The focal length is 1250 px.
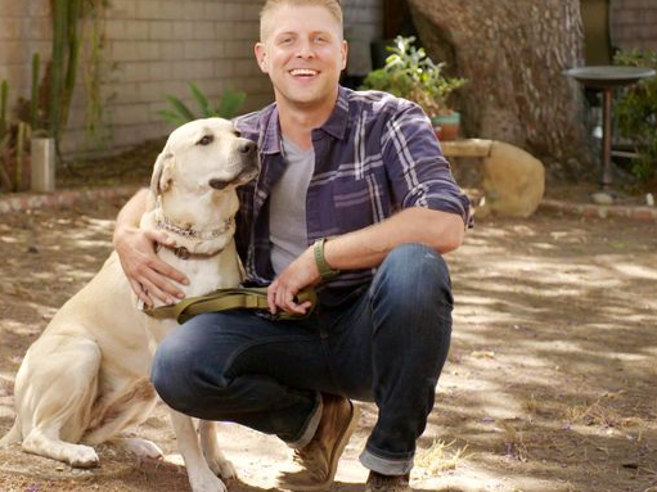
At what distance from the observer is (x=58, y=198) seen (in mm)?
9427

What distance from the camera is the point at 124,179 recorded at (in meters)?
10.5

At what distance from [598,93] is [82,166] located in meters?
5.00

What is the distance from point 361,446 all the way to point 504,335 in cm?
175

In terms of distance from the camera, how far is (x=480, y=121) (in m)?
10.6

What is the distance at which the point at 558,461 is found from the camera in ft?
13.4

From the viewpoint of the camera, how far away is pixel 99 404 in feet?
12.9

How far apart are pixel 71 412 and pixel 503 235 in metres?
5.38

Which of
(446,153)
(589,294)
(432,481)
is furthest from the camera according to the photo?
(446,153)

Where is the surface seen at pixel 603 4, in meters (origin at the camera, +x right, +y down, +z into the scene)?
(2.61, -2.29, 11.98)

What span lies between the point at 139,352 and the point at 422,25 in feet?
24.3

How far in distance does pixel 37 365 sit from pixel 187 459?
1.80 ft

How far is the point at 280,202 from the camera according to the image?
366cm

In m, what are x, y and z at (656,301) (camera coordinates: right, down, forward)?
(1.75, 0.29, 6.71)

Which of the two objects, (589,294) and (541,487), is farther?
(589,294)

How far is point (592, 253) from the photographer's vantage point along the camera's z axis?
26.6 feet

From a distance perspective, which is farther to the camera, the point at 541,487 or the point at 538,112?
the point at 538,112

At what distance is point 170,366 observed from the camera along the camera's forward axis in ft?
11.2

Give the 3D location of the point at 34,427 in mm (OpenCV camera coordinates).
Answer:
(-902, 556, 3806)

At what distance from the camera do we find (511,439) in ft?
14.2

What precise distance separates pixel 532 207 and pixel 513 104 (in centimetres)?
138

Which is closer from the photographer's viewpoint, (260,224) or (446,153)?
(260,224)

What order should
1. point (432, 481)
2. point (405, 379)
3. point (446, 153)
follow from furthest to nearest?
point (446, 153) → point (432, 481) → point (405, 379)
